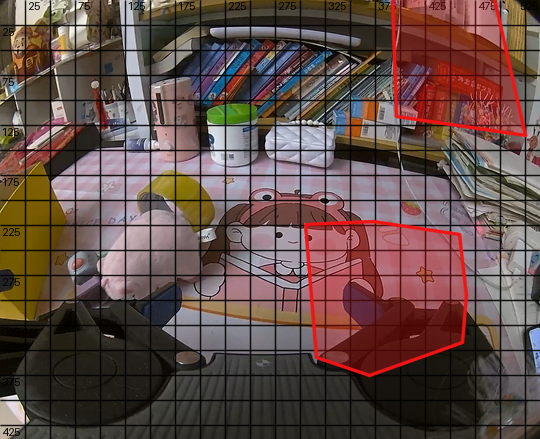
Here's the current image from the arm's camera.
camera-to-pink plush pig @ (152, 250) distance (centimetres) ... 21.0
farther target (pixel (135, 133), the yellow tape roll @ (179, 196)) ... pixel (135, 133)
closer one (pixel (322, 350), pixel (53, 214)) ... pixel (322, 350)
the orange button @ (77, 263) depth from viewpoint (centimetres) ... 21.0
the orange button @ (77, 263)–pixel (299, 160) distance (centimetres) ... 37.7
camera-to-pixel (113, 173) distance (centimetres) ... 46.2
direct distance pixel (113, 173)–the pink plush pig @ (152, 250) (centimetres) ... 35.6
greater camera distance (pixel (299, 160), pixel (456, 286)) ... pixel (299, 160)
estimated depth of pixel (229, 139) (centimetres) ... 41.1
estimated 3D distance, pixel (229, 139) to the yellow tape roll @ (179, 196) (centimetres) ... 19.5
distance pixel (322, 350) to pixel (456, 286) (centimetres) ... 19.3
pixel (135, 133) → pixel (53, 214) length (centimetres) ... 42.9
